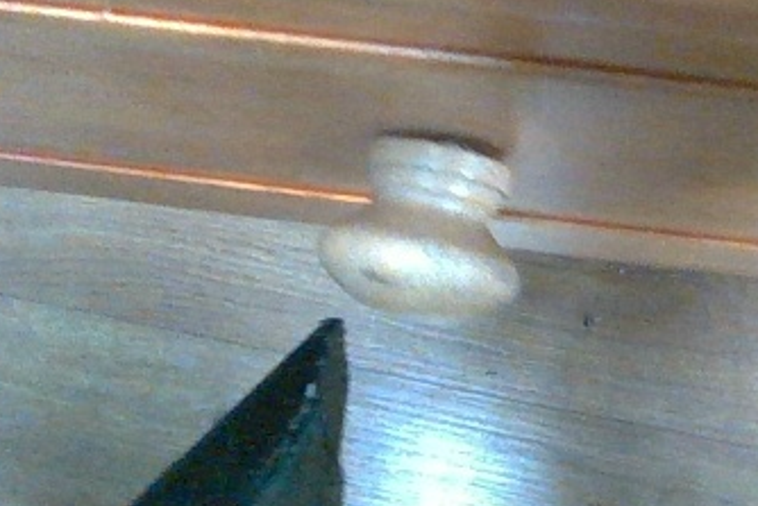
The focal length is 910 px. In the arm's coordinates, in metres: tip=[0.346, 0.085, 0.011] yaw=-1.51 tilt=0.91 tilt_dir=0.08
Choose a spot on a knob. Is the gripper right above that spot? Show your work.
Knob: pixel (418, 234)
Going straight down, the gripper lands at: (537, 463)
Offset right in the image ≈ -0.018 m
Offset up in the image ≈ 0.012 m
Image right, in the arm's axes = (cos(yaw), sin(yaw)) = (cos(-1.51), sin(-1.51)) = (0.061, -0.998)
Image up, in the arm's axes = (-sin(yaw), cos(yaw)) = (0.998, 0.061)
Move = offset right × image right + offset up × image up = -0.018 × (0.061, -0.998) + 0.012 × (0.998, 0.061) = (0.011, 0.019) m
Goal = tip + move = (0.346, 0.085) + (0.011, 0.019) = (0.357, 0.104) m
Length of the move = √(0.011² + 0.019²) = 0.022 m
Lined up (within 0.02 m)? 0.022 ≥ 0.02, so no
